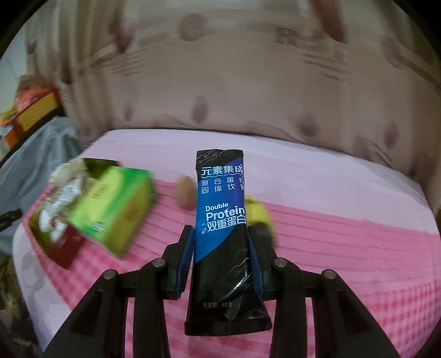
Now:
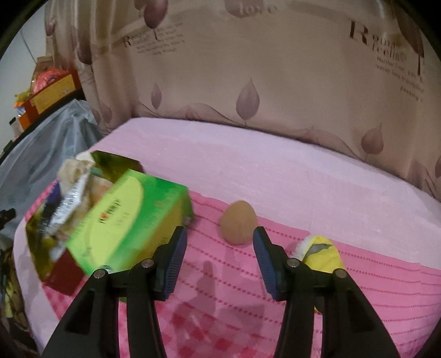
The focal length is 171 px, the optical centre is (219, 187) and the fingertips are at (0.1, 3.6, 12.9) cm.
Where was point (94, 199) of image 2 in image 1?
[87, 190]
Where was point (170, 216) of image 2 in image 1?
[139, 192]
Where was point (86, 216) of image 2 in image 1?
[82, 198]
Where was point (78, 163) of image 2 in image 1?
[71, 165]
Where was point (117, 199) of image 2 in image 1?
[104, 183]
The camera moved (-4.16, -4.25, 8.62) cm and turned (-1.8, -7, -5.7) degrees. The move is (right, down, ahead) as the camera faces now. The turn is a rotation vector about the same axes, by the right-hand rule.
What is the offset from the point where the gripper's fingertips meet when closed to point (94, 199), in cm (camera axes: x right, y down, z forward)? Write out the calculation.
Match in image 1: (87, 190)
Lens distortion: too large to triangulate
Depth ≈ 19.1 cm
Right of the camera ≈ -17.4 cm
Down from the camera ≈ 1.7 cm
From the fingertips = (right, down, depth) - fingertips = (-17.4, 1.7, 19.1) - (0.1, 3.6, 12.9) = (-17.5, -1.9, 6.2) cm
Between the fingers? no
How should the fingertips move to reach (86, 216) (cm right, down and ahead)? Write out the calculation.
Match in image 1: (82, 198)
Lens distortion: too large to triangulate
Depth ≈ 14.7 cm
Right of the camera ≈ -15.0 cm
Down from the camera ≈ 3.3 cm
From the fingertips = (right, down, depth) - fingertips = (-15.0, 3.3, 14.7) - (0.1, 3.6, 12.9) = (-15.1, -0.3, 1.8) cm
Between the fingers? no
